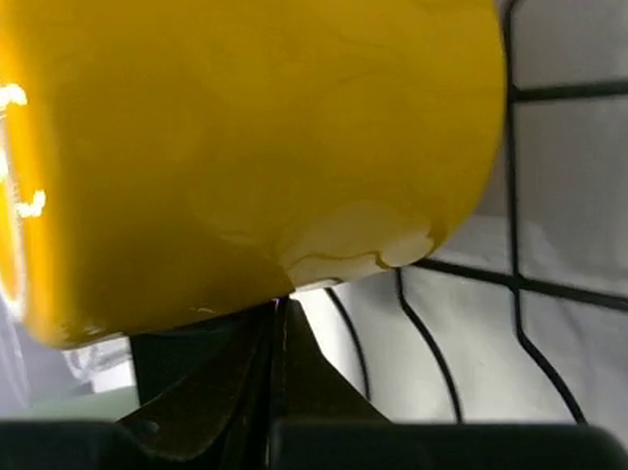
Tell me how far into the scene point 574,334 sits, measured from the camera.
14.7 centimetres
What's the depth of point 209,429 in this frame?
7.3 centimetres
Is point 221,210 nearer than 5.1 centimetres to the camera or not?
No
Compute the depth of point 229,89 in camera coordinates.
8.7 centimetres
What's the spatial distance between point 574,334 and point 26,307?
11.8 centimetres
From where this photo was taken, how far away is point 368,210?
10.9 centimetres
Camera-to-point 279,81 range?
9.1 centimetres
